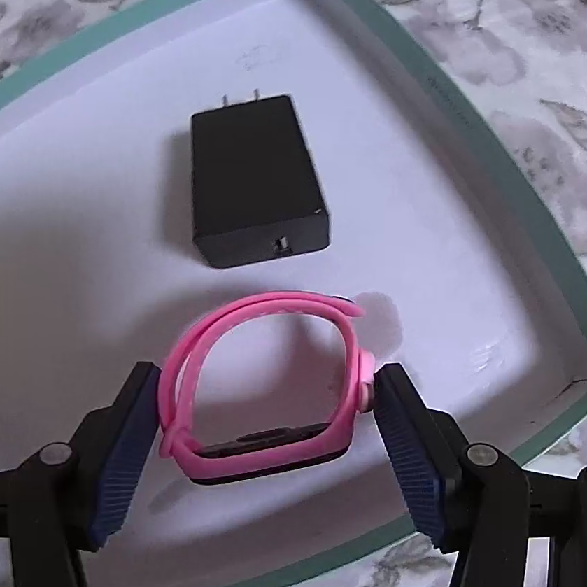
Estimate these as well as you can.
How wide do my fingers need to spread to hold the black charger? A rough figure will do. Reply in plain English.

The black charger: about 39 millimetres.

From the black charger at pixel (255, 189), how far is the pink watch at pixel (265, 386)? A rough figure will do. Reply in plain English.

Estimated: 65 millimetres.

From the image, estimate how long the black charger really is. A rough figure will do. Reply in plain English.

56 millimetres end to end.

